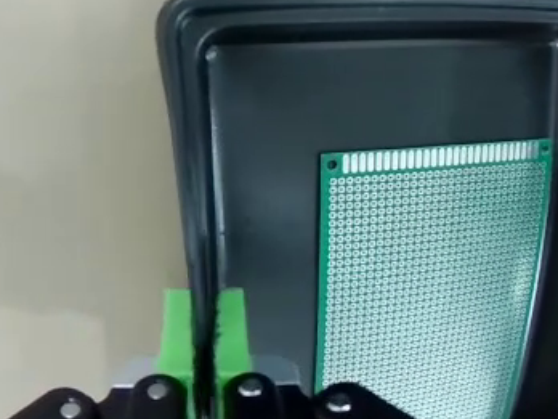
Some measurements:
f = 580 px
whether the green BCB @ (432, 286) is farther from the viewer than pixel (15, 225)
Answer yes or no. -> yes
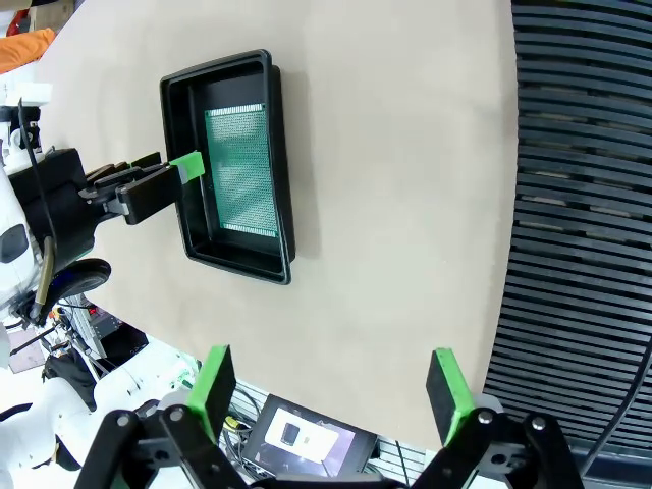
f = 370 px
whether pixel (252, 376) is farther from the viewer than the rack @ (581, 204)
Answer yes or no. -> yes
